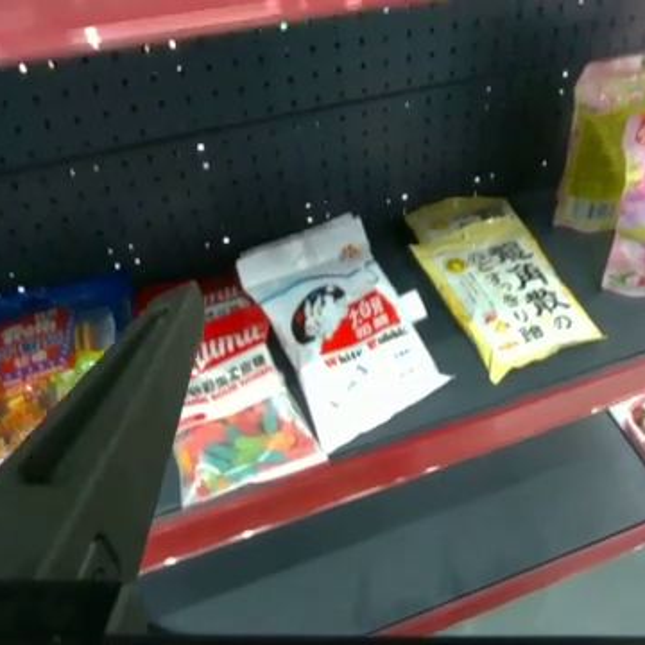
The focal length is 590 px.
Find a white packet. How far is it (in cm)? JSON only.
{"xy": [312, 276], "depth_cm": 60.0}
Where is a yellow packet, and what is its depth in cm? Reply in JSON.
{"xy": [524, 319], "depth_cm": 59.6}
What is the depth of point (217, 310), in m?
0.60
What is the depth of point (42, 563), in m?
0.07
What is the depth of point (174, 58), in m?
0.51
